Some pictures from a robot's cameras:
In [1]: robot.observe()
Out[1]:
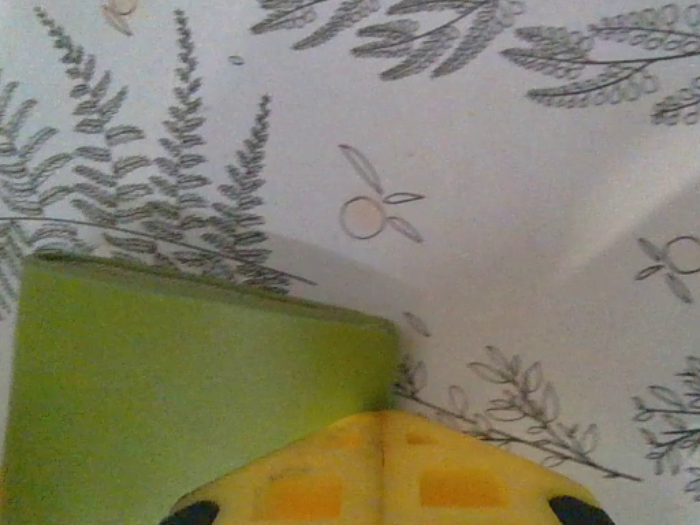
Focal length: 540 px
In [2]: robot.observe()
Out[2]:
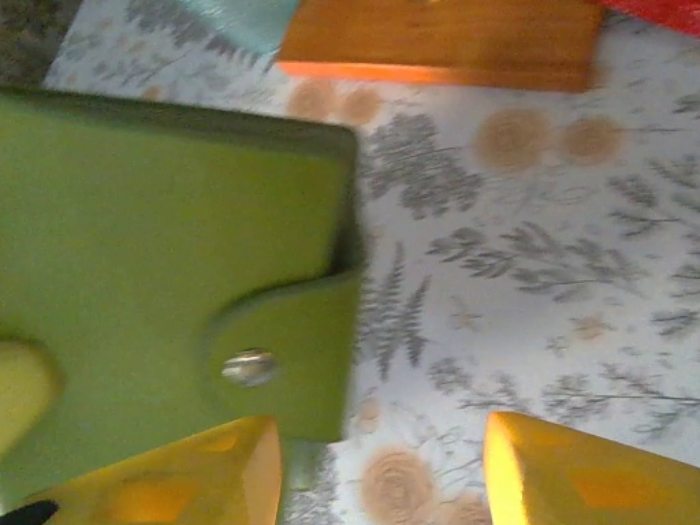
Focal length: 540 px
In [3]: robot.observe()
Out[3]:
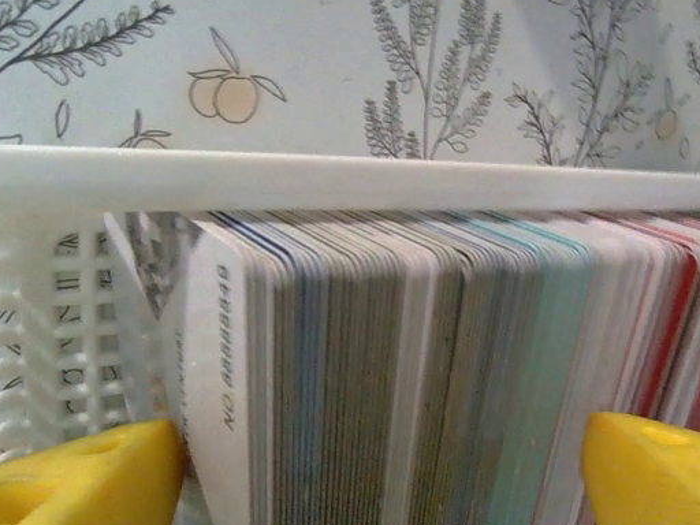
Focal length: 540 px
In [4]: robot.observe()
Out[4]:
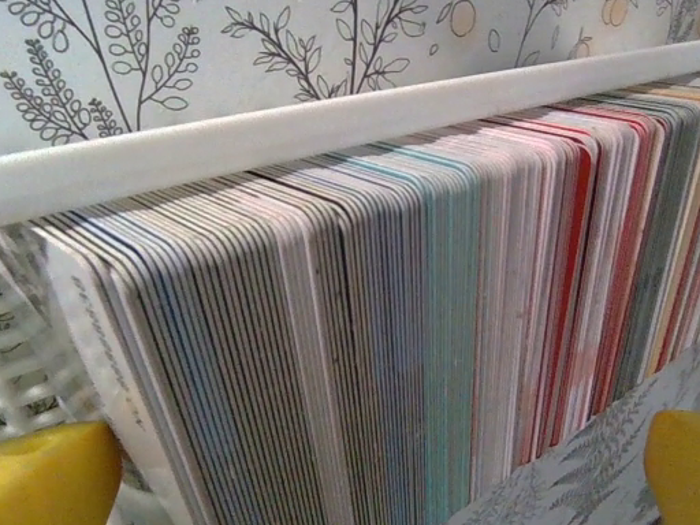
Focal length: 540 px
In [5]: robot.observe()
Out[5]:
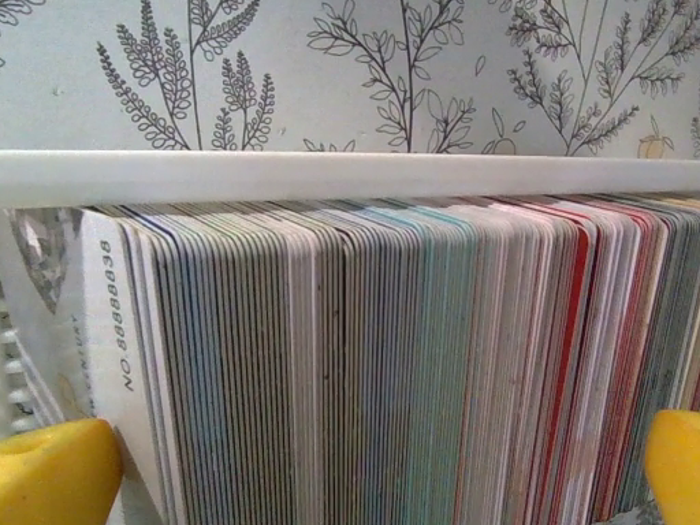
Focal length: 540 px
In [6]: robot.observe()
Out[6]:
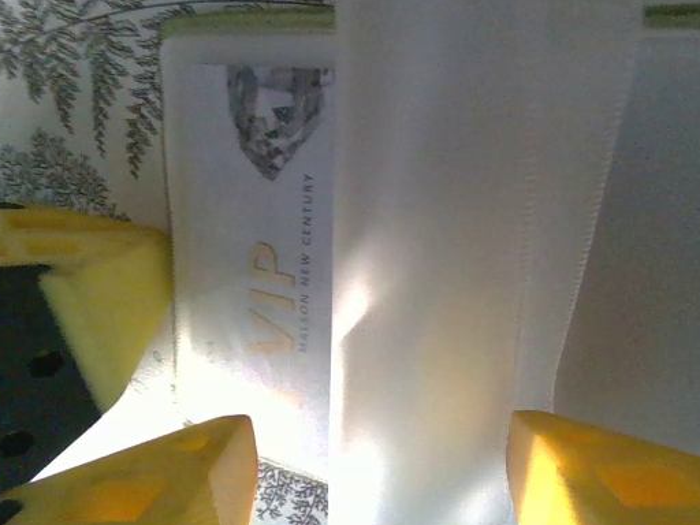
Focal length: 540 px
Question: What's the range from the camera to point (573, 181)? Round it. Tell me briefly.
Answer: 9 cm or so.

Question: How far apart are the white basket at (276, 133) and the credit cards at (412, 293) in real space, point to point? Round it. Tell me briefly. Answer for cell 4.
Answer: Estimated: 3 cm.

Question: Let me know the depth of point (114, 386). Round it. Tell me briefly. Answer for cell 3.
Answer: Roughly 12 cm from the viewpoint.

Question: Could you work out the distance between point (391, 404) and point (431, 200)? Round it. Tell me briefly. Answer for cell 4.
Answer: ~4 cm

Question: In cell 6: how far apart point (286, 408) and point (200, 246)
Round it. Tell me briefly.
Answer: Roughly 4 cm.

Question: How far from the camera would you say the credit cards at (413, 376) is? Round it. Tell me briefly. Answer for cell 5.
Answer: Maybe 10 cm.

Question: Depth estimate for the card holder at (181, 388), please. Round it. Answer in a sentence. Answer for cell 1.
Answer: I'd say 10 cm.

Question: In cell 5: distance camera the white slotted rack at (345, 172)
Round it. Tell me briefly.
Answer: Around 10 cm.

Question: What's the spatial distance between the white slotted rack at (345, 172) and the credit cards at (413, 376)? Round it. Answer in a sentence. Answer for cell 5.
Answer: The distance is about 4 cm.

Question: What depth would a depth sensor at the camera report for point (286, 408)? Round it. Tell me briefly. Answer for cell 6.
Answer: Maybe 13 cm.

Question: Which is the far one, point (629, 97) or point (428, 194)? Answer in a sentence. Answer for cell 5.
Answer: That would be point (629, 97).

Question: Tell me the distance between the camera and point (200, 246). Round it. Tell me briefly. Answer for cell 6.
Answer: Somewhere near 13 cm.

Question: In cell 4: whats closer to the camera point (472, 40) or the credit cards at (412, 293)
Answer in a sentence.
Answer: The credit cards at (412, 293) are the nearer one.

